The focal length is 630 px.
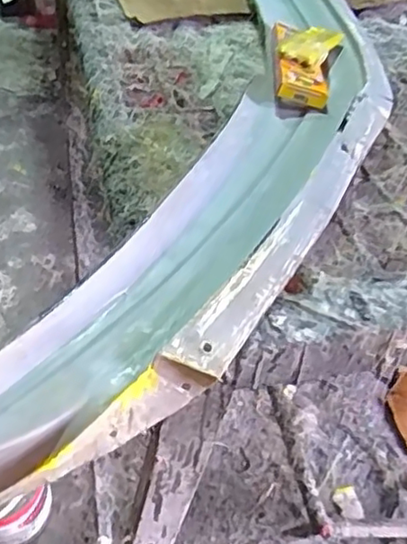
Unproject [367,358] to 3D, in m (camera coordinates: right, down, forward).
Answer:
(0.118, 0.063, 0.489)

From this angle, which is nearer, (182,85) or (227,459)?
(182,85)

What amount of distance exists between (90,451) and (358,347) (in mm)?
206

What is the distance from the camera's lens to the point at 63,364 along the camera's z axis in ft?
1.38

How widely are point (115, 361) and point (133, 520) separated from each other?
312mm

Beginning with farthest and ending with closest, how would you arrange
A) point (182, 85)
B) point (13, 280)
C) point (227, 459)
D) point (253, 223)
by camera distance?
point (13, 280) → point (227, 459) → point (182, 85) → point (253, 223)

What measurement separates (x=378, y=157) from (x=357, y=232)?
13.7 cm

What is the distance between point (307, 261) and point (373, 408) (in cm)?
93.6

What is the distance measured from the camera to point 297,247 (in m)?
0.51

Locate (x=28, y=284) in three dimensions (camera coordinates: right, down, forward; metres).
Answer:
(-0.434, 0.030, 1.518)

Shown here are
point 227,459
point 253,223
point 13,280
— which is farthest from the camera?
point 13,280

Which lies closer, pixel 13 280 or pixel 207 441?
pixel 207 441

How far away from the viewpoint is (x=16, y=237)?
1.61m

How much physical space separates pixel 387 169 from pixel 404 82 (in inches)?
7.72

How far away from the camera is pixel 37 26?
7.608 feet

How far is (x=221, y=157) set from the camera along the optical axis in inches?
22.54

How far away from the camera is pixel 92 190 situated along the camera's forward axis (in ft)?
3.85

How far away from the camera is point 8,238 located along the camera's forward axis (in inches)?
63.17

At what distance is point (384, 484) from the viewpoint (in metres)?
1.27

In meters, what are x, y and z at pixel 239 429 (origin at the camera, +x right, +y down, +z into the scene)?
(0.067, 0.315, 1.300)

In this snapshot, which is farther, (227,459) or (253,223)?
(227,459)

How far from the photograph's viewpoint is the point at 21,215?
1.66 m

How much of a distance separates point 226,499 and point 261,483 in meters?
0.07
